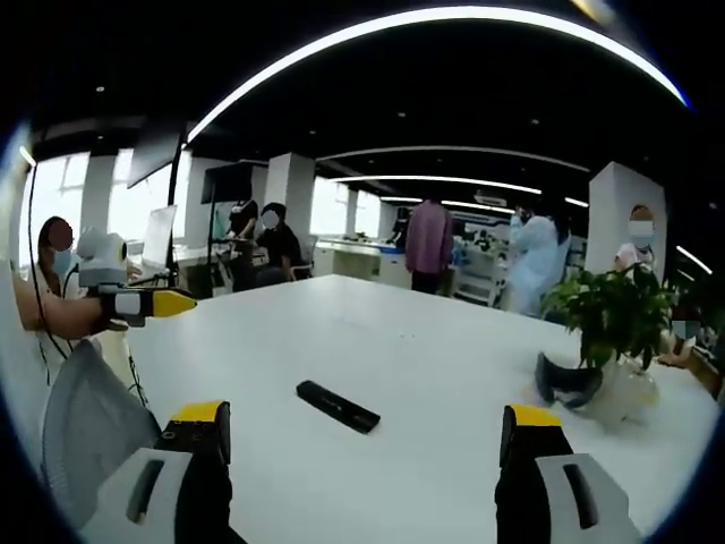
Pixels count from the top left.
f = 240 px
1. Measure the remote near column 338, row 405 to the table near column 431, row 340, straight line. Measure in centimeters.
37.5 cm
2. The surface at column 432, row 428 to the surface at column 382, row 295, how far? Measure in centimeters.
76.5 cm
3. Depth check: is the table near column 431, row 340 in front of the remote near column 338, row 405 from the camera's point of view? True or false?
false
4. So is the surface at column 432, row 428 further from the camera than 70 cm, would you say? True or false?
false
